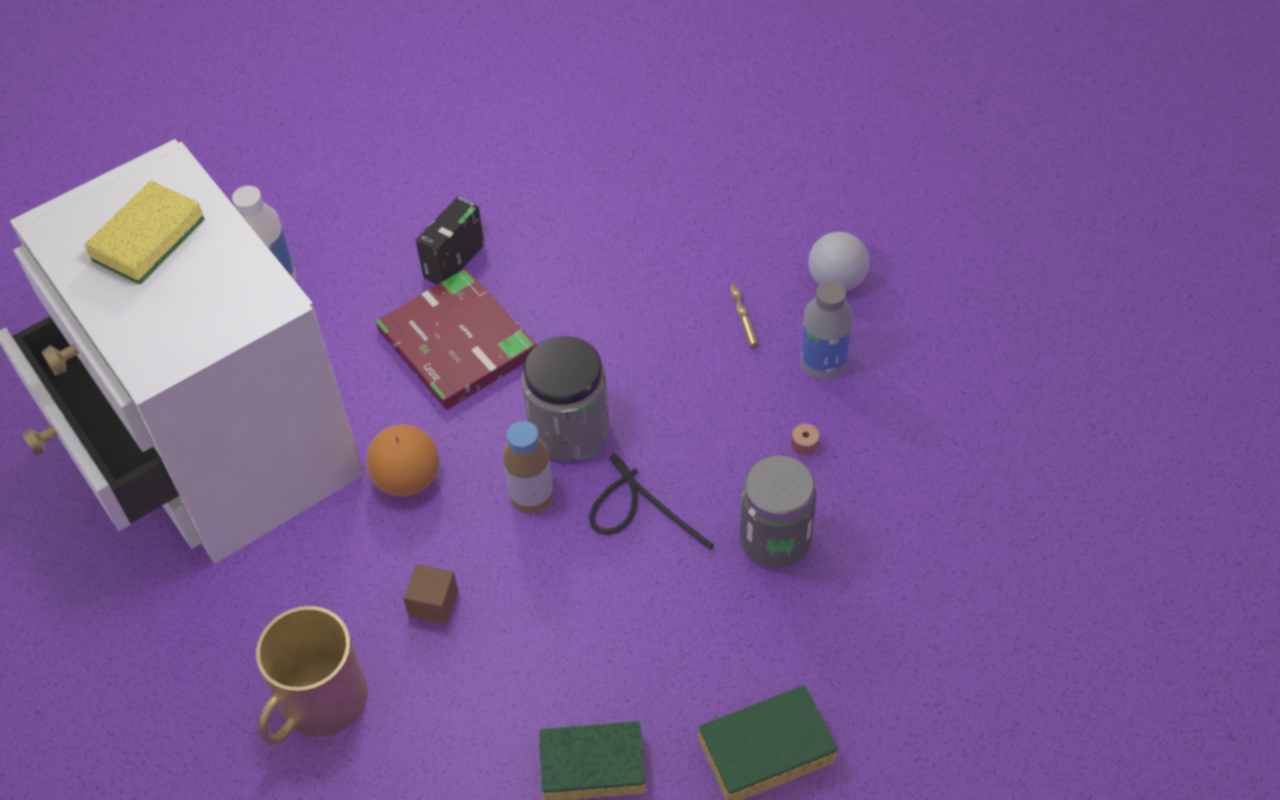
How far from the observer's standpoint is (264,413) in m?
1.495

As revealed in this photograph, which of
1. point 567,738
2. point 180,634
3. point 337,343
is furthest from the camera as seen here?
point 337,343

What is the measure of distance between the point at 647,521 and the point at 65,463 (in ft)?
2.029

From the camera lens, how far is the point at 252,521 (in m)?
1.596

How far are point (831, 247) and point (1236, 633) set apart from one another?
57.4cm

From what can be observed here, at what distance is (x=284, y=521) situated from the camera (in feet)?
5.346

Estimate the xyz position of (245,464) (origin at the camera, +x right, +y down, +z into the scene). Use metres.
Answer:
(-0.378, 0.062, 1.528)

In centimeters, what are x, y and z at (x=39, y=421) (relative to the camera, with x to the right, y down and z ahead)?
(-64.5, 2.3, 171.3)

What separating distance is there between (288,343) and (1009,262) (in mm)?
826

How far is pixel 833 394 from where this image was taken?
1.706m

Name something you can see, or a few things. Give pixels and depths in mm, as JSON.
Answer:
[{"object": "box", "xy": [456, 338], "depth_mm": 1738}, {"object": "bottle", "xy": [527, 469], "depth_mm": 1564}]

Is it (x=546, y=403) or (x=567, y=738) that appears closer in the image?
(x=567, y=738)

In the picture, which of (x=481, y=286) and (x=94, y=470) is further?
(x=481, y=286)

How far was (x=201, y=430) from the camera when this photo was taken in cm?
145.5

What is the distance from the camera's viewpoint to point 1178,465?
164.1cm

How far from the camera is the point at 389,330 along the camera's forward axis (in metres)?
1.747

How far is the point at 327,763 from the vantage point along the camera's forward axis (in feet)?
4.843

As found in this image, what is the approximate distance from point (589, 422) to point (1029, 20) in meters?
0.862
